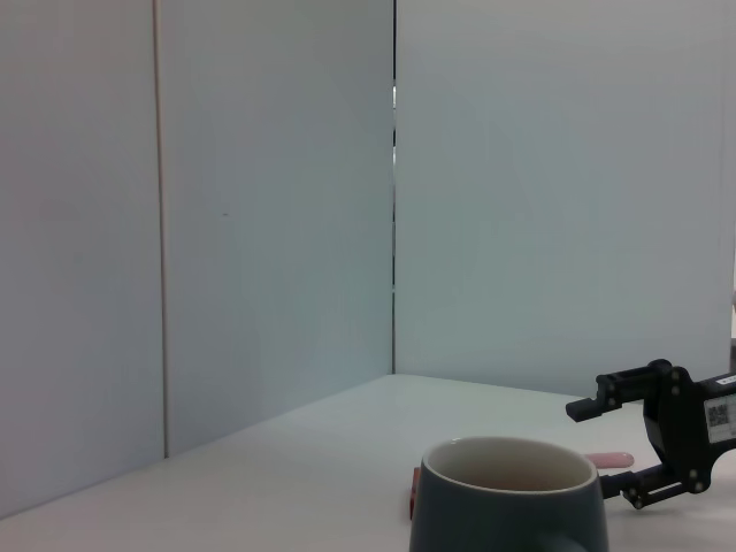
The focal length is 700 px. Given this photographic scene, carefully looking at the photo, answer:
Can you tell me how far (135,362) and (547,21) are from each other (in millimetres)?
610

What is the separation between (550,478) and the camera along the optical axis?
1.108 ft

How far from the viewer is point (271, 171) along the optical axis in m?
0.72

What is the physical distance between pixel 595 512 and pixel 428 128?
683 mm

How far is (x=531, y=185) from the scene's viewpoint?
2.827 ft

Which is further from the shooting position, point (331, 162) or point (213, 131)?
point (331, 162)

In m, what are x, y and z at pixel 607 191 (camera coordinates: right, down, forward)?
(0.289, -0.102, 0.823)

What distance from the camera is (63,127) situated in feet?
1.69

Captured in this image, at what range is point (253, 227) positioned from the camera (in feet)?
2.29

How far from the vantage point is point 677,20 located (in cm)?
77.6

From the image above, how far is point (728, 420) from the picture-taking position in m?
0.47

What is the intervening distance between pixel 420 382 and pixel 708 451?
0.47m

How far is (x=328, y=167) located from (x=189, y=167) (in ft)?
0.72

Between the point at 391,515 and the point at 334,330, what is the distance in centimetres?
36.1

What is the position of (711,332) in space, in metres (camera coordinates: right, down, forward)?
(0.391, 0.061, 0.789)

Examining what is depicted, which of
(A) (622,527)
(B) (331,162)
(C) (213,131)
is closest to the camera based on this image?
(A) (622,527)

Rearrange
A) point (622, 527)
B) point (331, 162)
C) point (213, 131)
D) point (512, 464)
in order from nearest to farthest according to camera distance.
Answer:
point (512, 464), point (622, 527), point (213, 131), point (331, 162)

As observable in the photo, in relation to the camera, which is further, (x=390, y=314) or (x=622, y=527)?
(x=390, y=314)

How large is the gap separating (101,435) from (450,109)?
57.8cm

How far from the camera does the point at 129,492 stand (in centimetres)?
54.0

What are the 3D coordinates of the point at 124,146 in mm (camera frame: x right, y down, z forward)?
(-187, -105, 561)

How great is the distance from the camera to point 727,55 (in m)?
0.76

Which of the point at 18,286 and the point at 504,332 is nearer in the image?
the point at 18,286
